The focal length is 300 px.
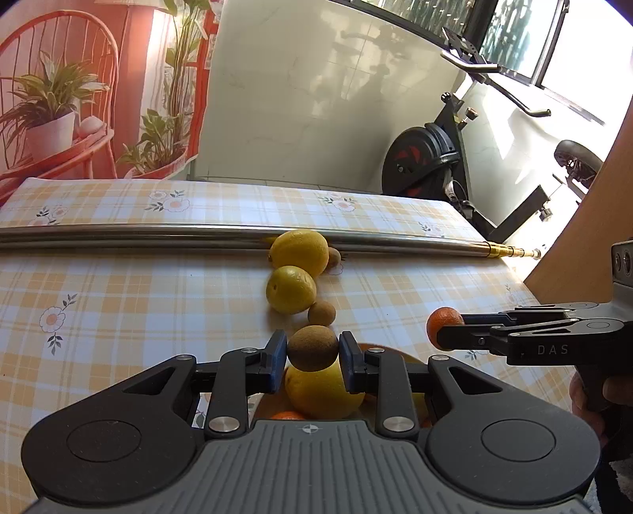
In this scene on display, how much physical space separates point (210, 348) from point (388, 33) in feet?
5.031

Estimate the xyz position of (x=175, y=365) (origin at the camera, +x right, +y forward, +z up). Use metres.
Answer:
(-0.044, 0.085, -0.032)

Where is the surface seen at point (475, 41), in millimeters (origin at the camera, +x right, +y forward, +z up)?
(978, 1158, 1339)

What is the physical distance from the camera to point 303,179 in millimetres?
1540

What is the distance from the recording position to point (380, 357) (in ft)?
0.338

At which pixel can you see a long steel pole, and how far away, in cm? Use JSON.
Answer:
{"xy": [158, 233], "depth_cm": 28.9}

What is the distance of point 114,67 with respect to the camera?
1.570 ft

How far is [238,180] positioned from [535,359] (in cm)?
144.8

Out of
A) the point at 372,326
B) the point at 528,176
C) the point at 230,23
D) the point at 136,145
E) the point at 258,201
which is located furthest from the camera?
the point at 528,176

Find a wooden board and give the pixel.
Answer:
(582, 222)

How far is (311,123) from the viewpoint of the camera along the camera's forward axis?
1325 mm

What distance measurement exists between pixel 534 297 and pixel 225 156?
4.374ft

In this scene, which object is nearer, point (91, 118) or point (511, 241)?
point (91, 118)

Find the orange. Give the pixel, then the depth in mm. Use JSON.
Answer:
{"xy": [443, 320], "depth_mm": 209}

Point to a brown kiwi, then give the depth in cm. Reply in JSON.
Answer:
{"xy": [313, 348], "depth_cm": 13.7}

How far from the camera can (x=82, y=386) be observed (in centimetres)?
17.0

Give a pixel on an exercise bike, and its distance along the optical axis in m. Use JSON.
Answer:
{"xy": [431, 162], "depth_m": 1.112}

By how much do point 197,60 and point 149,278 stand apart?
0.929 m

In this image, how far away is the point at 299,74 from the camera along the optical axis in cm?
113.2

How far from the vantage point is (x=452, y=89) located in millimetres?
1344

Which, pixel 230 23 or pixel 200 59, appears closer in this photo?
pixel 200 59

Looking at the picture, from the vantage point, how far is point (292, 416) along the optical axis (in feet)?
0.595
